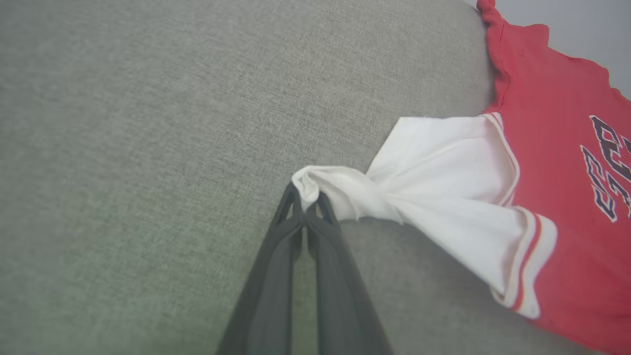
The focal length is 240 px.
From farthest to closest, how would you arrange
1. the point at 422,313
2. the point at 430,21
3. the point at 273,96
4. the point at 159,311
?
the point at 430,21 → the point at 273,96 → the point at 422,313 → the point at 159,311

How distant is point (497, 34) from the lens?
0.24 meters

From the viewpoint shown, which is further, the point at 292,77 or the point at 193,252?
the point at 292,77

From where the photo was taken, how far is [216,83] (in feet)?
0.46

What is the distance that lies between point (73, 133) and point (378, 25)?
0.720 feet

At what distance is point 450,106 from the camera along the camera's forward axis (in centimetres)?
17.2

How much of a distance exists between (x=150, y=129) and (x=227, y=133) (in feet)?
0.13

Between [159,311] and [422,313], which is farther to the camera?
[422,313]

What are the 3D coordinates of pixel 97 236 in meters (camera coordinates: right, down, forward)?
(-0.095, 0.030, 0.103)

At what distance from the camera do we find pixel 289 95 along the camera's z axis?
0.15 m

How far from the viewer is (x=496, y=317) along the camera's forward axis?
126 mm

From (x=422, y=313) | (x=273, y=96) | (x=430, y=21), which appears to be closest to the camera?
(x=422, y=313)

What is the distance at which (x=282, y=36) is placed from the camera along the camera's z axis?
16.8 cm

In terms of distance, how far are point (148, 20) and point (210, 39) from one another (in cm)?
4.2

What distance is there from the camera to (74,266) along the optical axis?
9.8 cm

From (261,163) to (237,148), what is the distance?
0.59 inches

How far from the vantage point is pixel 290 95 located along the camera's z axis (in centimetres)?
14.8

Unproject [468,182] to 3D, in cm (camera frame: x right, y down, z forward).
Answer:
(9.3, 0.8, 14.2)

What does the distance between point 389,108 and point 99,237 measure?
171mm

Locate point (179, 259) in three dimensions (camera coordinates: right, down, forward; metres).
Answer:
(-0.060, 0.040, 0.107)

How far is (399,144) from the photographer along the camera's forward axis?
0.15 m

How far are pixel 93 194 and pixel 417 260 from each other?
16.3cm

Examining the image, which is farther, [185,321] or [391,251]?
[391,251]
